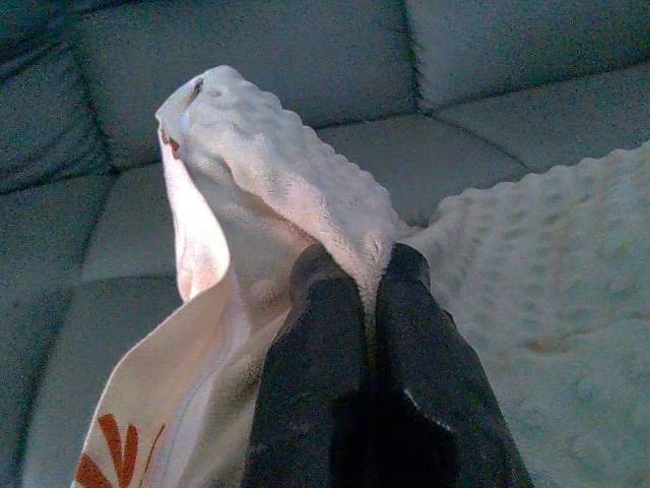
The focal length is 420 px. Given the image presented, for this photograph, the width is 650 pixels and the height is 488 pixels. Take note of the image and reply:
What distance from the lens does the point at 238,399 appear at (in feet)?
0.278

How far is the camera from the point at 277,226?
0.115 m

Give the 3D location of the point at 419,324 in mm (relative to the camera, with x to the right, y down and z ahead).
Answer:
(15, 13, 66)

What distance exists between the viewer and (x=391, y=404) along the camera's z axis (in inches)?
2.40

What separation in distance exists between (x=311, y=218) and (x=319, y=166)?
0.031 m

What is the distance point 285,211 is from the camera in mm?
108

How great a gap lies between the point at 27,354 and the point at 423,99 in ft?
2.320

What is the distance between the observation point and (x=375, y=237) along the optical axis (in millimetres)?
90

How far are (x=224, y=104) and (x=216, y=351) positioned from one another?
10.0 centimetres

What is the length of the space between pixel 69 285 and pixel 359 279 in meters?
0.441

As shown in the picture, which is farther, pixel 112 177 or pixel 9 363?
pixel 112 177

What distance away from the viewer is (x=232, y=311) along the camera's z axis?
4.26 inches

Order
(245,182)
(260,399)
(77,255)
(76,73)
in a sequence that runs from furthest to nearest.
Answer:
(76,73) → (77,255) → (245,182) → (260,399)

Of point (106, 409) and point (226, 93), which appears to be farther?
point (226, 93)

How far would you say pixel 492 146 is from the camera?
0.582 meters

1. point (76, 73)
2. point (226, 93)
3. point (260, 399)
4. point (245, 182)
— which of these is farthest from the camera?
point (76, 73)

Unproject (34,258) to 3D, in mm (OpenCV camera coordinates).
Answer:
(-335, 17, 462)

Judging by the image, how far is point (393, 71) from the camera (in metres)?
0.746

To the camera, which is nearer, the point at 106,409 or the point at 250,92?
the point at 106,409

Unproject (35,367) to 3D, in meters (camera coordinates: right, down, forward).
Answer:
(-0.243, 0.102, 0.337)

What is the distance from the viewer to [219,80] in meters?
0.184

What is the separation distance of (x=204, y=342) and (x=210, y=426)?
27 mm

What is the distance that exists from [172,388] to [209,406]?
0.021m
